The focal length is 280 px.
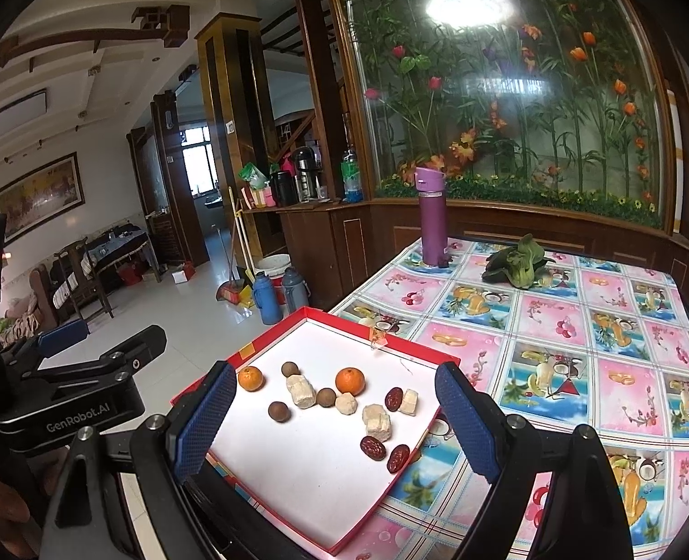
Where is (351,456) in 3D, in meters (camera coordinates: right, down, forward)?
(0.008, 0.168, 0.227)

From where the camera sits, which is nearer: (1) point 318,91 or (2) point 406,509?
(2) point 406,509

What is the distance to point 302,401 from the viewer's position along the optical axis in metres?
0.277

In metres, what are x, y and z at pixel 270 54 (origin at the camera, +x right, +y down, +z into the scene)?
(-1.015, -3.226, 2.909)

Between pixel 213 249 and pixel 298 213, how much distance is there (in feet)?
8.471

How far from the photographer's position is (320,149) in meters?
1.547

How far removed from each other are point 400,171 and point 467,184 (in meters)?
0.379

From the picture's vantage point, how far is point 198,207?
152.42 inches

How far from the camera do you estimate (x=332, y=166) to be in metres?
1.556

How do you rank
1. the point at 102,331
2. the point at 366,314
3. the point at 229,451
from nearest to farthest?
1. the point at 229,451
2. the point at 366,314
3. the point at 102,331

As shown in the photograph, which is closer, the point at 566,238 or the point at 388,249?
the point at 566,238

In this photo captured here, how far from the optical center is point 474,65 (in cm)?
92.5

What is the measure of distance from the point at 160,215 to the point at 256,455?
4.145 meters

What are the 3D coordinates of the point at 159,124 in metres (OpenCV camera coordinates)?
(-2.245, -1.939, 2.471)

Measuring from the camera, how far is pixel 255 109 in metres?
1.828

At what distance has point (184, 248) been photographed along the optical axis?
320.2 cm

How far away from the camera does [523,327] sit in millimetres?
363

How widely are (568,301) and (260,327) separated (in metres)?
1.758

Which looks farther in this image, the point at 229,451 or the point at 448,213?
the point at 448,213

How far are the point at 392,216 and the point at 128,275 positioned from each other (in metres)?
3.606

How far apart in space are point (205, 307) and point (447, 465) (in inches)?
93.10

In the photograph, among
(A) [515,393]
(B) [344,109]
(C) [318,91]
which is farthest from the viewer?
(B) [344,109]

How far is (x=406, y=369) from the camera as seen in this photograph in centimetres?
33.1
